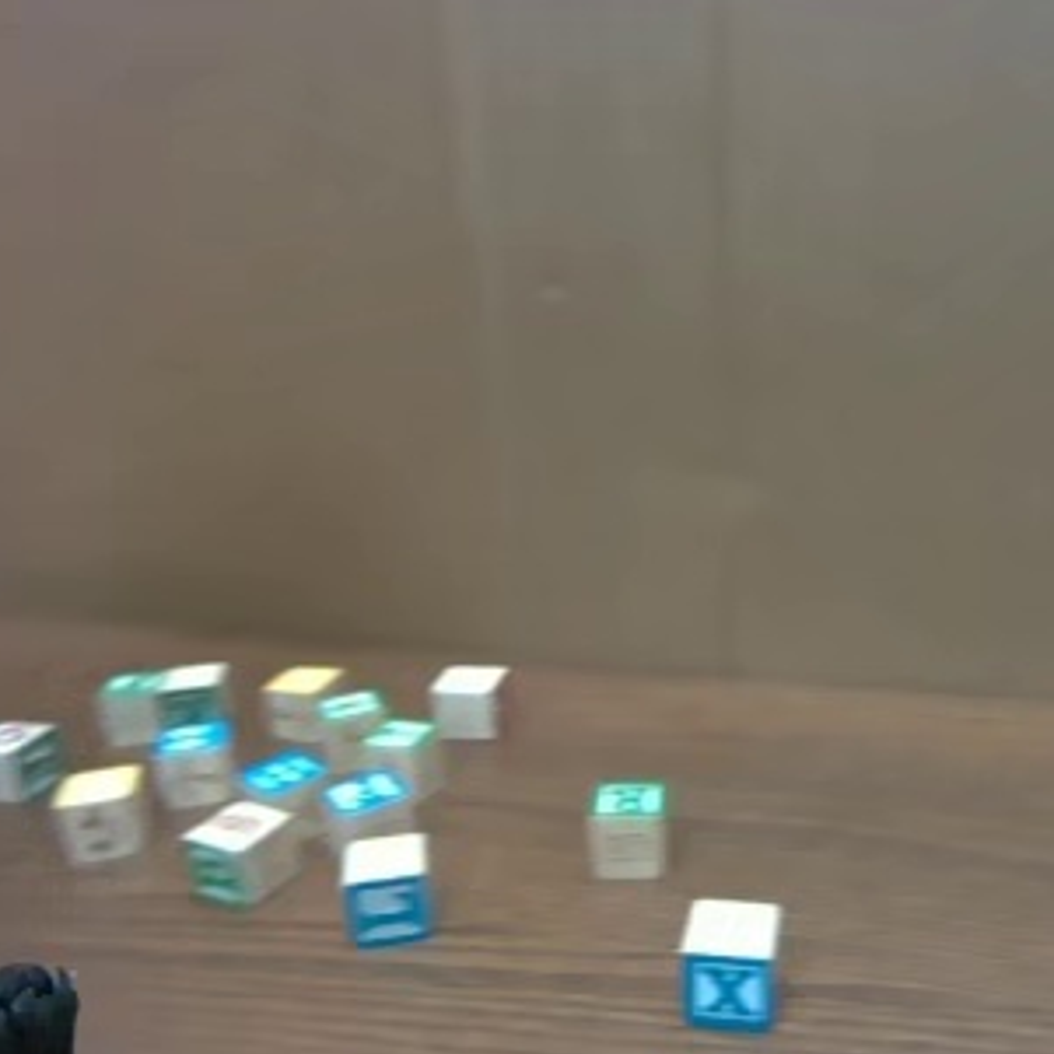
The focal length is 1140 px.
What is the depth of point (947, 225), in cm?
54.9
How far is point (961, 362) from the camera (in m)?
0.569
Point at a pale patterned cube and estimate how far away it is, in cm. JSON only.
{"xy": [99, 796], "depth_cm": 49.7}
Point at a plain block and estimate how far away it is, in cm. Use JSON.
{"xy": [386, 863], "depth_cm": 43.8}
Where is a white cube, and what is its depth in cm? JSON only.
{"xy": [12, 758], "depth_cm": 54.5}
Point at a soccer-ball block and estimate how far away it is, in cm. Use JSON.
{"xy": [730, 954], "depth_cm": 37.9}
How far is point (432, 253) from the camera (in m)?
0.633
